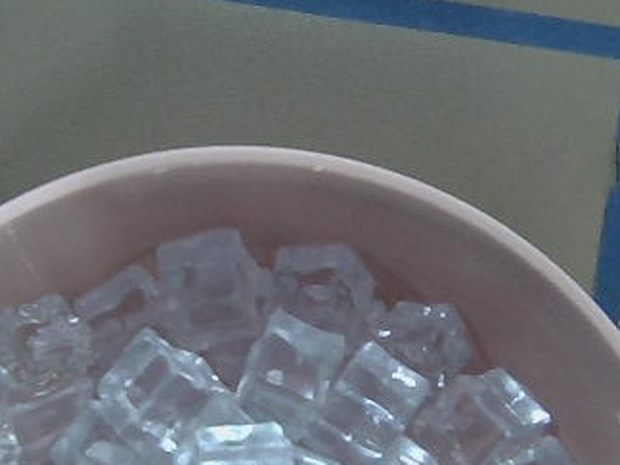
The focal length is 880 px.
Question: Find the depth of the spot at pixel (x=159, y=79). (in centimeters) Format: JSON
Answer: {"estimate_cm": 27.8}

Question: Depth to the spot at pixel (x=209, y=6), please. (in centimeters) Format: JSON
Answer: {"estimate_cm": 28.1}

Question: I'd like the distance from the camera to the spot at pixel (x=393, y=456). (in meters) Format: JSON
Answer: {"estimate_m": 0.222}

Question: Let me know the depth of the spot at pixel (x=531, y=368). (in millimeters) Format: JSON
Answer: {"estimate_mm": 221}

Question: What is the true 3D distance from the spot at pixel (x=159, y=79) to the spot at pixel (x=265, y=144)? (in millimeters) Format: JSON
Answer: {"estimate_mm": 38}

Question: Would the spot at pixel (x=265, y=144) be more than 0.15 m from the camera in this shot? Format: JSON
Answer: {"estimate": true}

